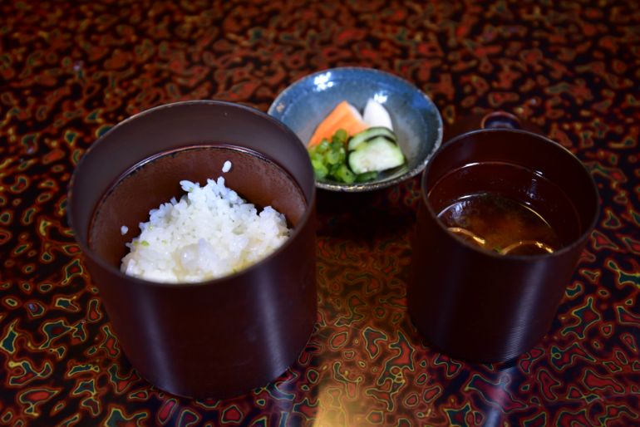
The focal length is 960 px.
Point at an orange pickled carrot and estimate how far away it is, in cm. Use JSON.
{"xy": [337, 123], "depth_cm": 54.4}
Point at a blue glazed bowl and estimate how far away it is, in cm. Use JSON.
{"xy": [356, 92], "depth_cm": 55.8}
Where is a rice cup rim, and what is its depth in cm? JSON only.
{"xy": [209, 282], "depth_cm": 37.2}
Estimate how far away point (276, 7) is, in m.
0.65
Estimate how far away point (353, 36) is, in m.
0.63
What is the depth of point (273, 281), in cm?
38.9
